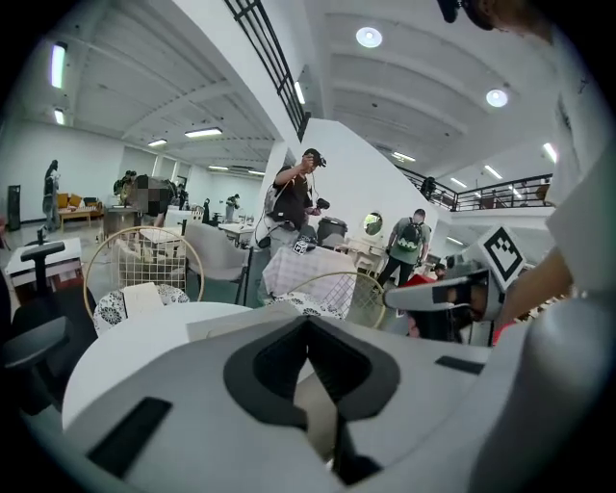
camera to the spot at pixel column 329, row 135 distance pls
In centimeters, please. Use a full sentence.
From where the picture was taken, the spot at pixel column 329, row 135 is about 318.6cm away.
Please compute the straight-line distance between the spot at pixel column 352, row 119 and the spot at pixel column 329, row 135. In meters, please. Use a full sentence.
Measured in 3D, the distance from the spot at pixel column 352, row 119 to the spot at pixel column 329, row 135 is 3.308m.
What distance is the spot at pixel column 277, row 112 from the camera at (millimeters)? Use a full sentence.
Along the camera's viewing axis, the spot at pixel column 277, row 112 is 1921mm out.
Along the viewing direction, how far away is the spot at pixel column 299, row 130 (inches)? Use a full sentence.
The z-distance from the camera to the spot at pixel column 299, row 130 is 129.2in.
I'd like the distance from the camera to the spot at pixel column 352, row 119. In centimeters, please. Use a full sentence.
The distance between the lens and the spot at pixel column 352, row 119 is 487.8cm.
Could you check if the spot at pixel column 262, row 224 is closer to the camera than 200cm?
yes
